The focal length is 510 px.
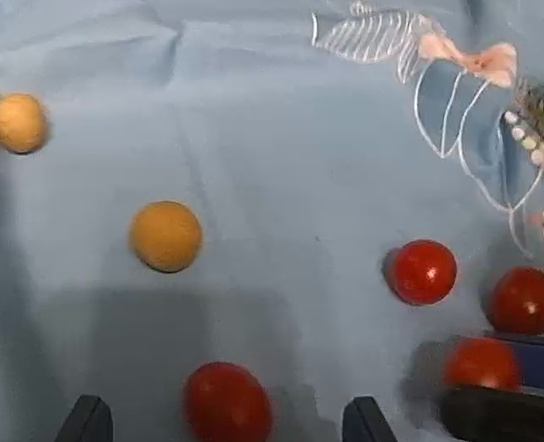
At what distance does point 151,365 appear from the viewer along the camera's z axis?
0.16 m

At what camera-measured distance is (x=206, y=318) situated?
0.583 feet

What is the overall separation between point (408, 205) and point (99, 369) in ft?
0.54

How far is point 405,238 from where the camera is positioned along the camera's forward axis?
0.749 feet

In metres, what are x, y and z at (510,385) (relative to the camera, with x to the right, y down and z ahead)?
(0.079, 0.051, 0.148)

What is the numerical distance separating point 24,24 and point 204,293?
187 millimetres

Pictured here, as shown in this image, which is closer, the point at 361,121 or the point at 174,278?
the point at 174,278

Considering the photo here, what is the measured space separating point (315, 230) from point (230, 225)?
0.121ft

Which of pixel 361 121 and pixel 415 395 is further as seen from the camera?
pixel 361 121

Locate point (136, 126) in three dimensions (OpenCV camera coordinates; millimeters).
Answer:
(-65, -47, 239)

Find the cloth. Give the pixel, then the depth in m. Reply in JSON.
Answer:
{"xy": [235, 53], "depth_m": 0.270}

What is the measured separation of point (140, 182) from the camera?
0.706 feet

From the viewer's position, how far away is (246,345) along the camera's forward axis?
174 millimetres

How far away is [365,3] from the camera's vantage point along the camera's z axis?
40.4 centimetres

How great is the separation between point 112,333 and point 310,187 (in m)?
0.12

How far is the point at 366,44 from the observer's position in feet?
1.02

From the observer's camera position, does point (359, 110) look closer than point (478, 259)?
No

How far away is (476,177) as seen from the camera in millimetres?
276
